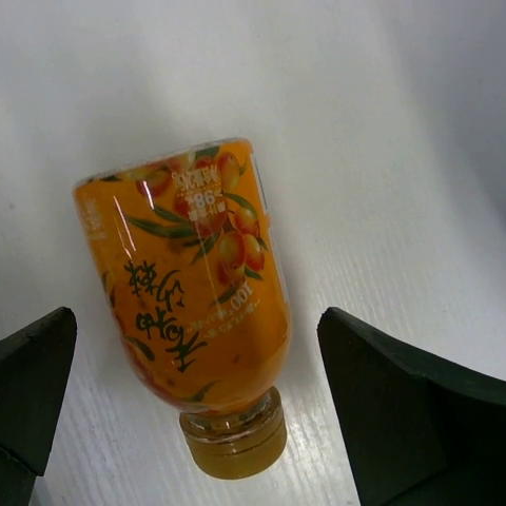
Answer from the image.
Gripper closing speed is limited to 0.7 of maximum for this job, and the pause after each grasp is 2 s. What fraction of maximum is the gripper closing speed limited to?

0.7 of maximum

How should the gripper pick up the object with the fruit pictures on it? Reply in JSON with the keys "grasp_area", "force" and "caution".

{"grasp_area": "across the sides of the body", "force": "gentle but firm", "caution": "avoid squeezing hard or twisting the cap"}

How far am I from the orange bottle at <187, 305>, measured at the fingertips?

1.2 in

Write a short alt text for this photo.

An orange bottle with fruit on its label lies on a white surface between two black gripper fingers.

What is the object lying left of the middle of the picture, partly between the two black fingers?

A bottle with an orange label

